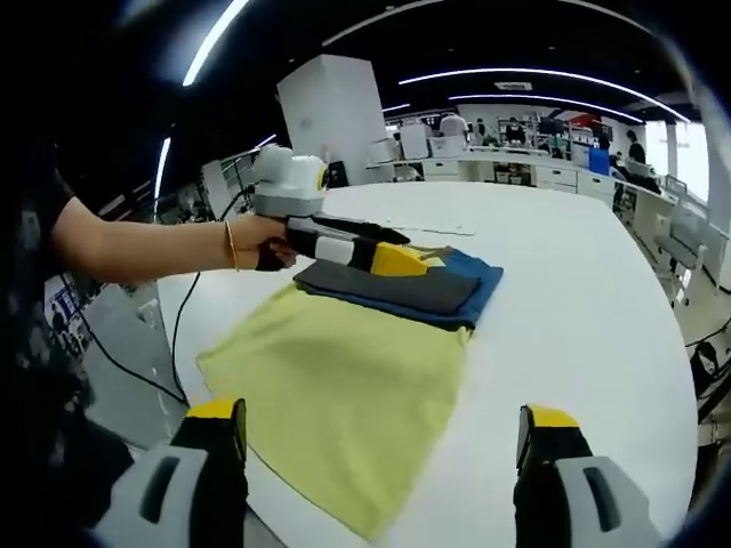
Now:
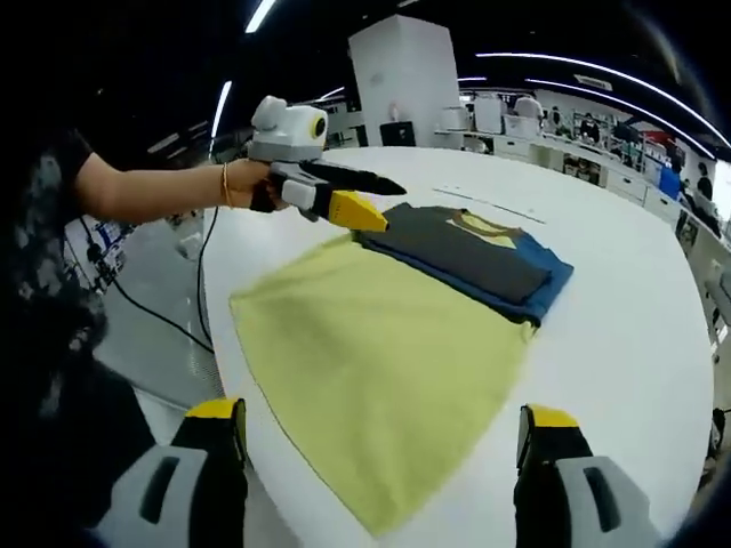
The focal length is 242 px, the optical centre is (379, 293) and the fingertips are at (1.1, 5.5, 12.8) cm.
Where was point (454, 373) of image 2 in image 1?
[403, 388]
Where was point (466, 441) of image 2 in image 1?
[427, 444]
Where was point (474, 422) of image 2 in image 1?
[431, 427]
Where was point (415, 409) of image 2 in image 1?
[375, 424]
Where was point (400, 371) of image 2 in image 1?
[357, 394]
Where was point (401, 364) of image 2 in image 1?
[357, 388]
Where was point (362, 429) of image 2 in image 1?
[334, 449]
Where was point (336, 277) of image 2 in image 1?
[291, 324]
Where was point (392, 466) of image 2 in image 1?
[366, 476]
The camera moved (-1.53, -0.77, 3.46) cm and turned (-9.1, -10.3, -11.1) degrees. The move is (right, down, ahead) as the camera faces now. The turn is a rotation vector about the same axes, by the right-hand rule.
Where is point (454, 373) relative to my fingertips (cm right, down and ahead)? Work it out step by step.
Match in image 1: (403, 388)
Lens distortion: too large to triangulate
Depth ≈ 19.3 cm
Right of the camera ≈ 6.4 cm
Down from the camera ≈ 6.9 cm
From the fingertips = (right, down, depth) - fingertips = (6.4, 6.9, 19.3) - (1.1, 5.5, 12.8) = (5.3, 1.4, 6.5) cm
Between the fingers? no
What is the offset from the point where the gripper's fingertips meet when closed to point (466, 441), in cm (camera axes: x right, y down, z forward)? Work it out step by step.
Match in image 1: (427, 444)
Lens distortion: too large to triangulate
Depth ≈ 14.7 cm
Right of the camera ≈ 6.5 cm
Down from the camera ≈ 11.0 cm
From the fingertips = (right, down, depth) - fingertips = (6.5, 11.0, 14.7) - (1.1, 5.5, 12.8) = (5.4, 5.5, 1.9) cm
Between the fingers? no
